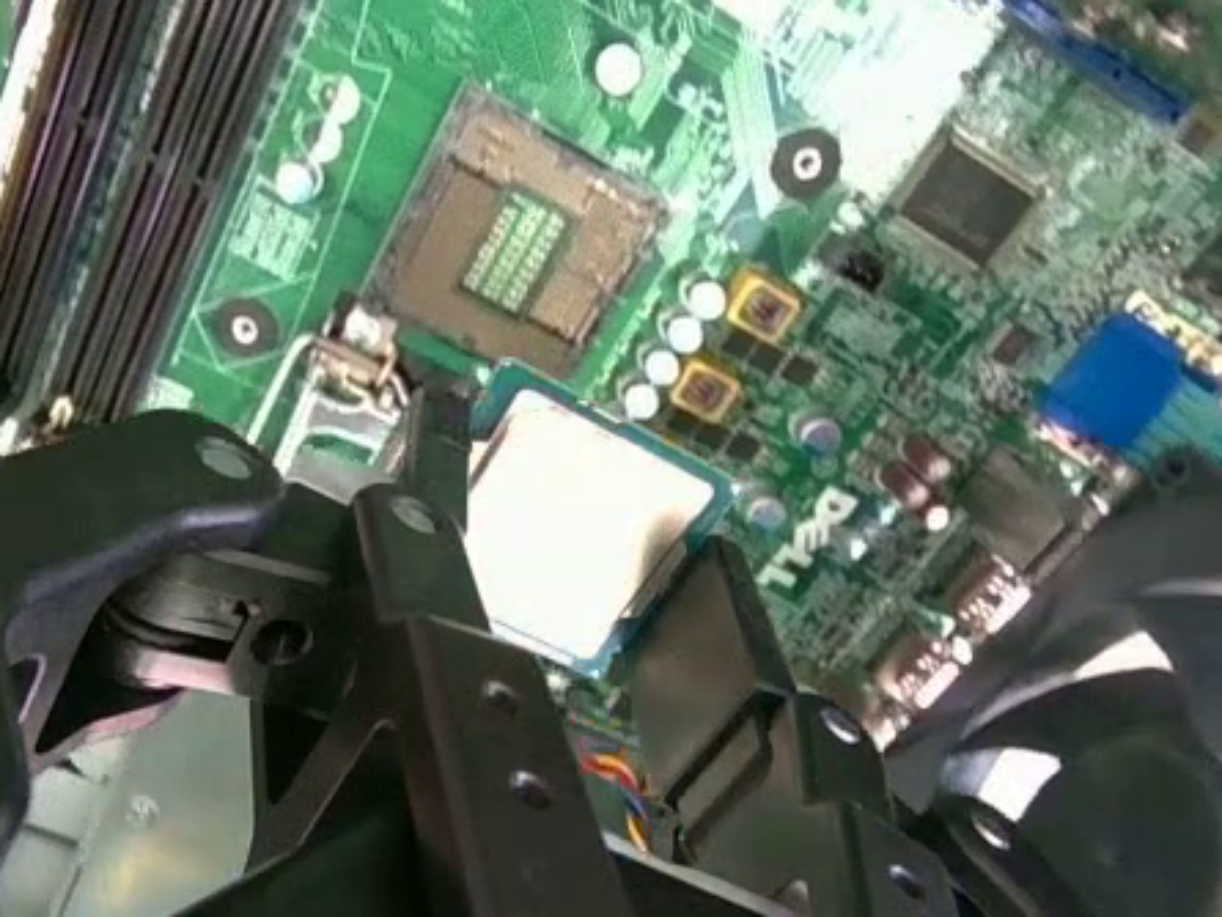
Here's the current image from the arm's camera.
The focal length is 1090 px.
Mirror the photo across its vertical centre line. From the black fan, which way is the cpu now, left or right? Answer: right
For someone facing the camera, would it be right to tell them the cpu is on their right compared to the black fan? Answer: yes
Where would you grab the green motherboard at (902, 352), its right or left side, to pull it in toward the middle of the image? Answer: left
Which side border of the image, left or right, has more space between it and the green motherboard at (902, 352)? Answer: left
